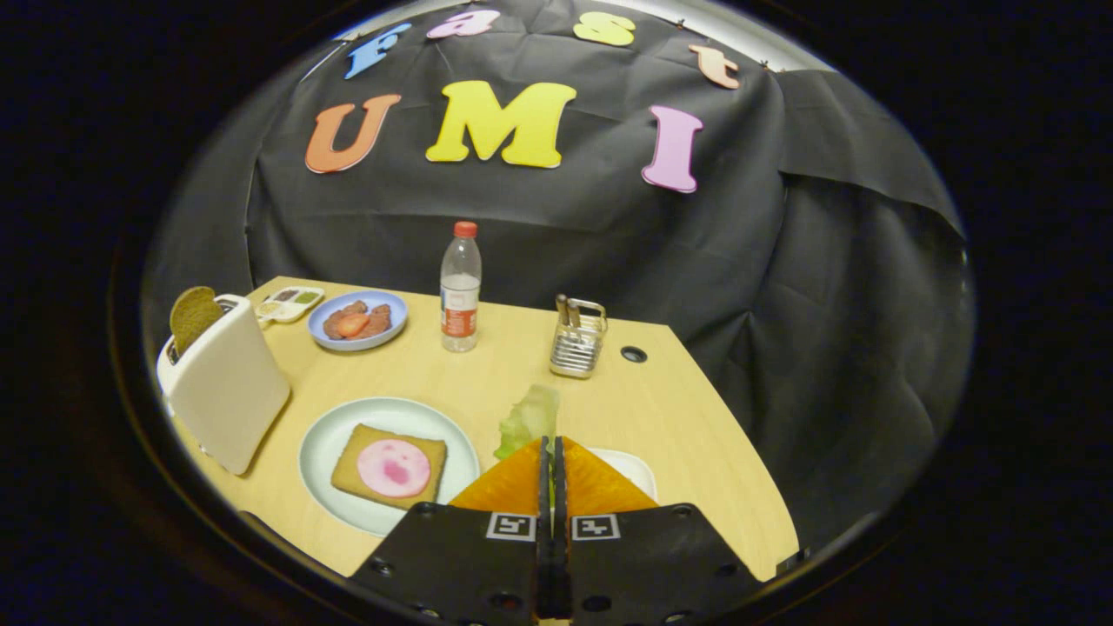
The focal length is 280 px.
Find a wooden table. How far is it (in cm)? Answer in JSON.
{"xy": [696, 436], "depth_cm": 35.5}
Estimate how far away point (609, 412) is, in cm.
39.0
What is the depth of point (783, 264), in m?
0.636
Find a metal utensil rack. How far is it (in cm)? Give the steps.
Pixel: (577, 341)
Opposite edges: (554, 334), (601, 340)
Apparent size = sqrt((601 - 554)**2 + (340 - 334)**2) = 47 px
True size ~ 7.7 cm
Distance = focal length * true size / apparent size = 280 * 7.7 / 47 = 45.9 cm
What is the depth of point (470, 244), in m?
0.394
